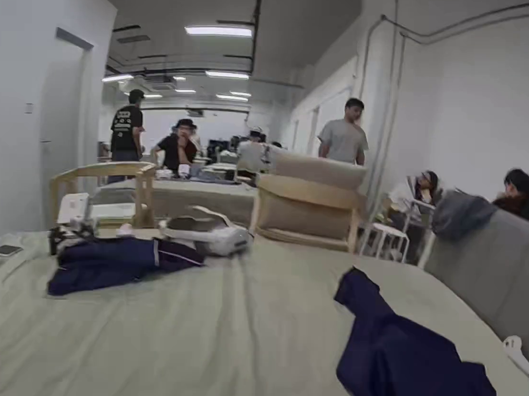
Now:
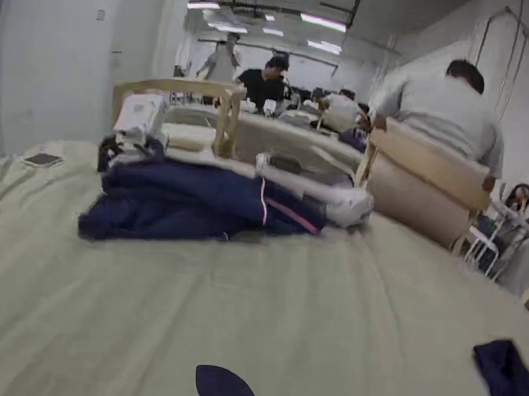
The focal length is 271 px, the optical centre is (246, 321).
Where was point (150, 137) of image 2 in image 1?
[83, 224]
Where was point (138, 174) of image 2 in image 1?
[78, 251]
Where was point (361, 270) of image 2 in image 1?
[232, 280]
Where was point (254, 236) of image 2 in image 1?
[155, 275]
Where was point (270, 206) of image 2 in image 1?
[165, 255]
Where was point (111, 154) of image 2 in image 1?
[58, 240]
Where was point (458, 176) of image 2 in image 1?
[328, 188]
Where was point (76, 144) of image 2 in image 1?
[28, 234]
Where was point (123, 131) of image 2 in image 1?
[64, 223]
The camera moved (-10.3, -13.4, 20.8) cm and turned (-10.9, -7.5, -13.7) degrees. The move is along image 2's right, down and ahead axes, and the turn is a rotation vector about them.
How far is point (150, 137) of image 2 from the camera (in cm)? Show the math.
In image 1: (83, 224)
Lens distortion: too large to triangulate
Depth ≈ 50.5 cm
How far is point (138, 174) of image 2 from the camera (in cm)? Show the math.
In image 1: (78, 251)
Lens distortion: too large to triangulate
Depth ≈ 35.8 cm
